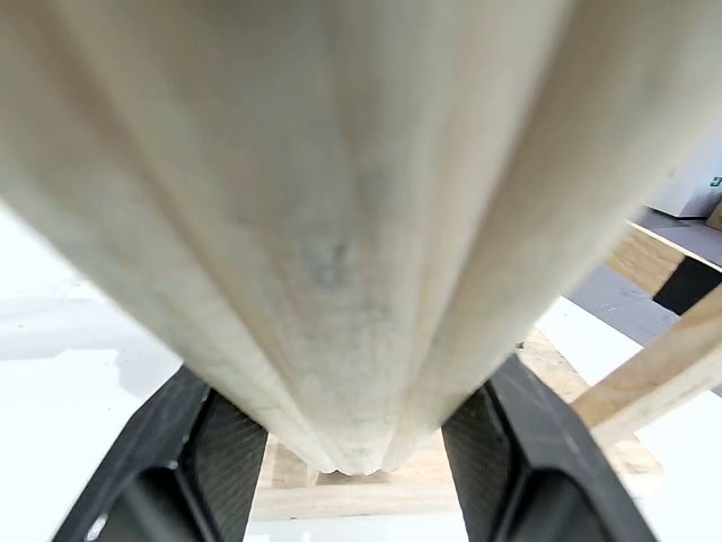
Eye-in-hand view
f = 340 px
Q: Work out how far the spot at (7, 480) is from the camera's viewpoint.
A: 6.6 in
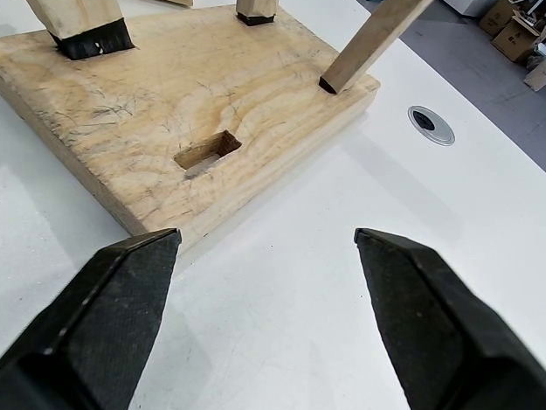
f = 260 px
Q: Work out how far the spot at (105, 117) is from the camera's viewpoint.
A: 5.3 in
